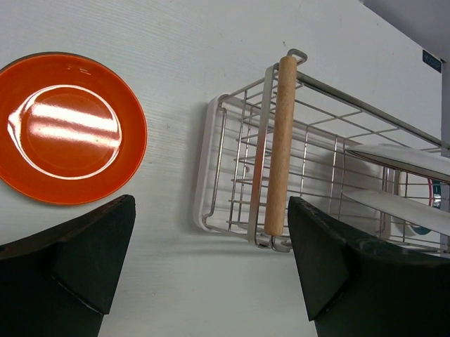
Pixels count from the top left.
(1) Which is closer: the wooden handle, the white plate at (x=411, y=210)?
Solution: The wooden handle is closer to the camera.
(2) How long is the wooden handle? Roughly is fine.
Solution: Approximately 0.14 metres.
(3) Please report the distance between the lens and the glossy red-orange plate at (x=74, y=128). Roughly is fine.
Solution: It's roughly 0.29 metres from the lens.
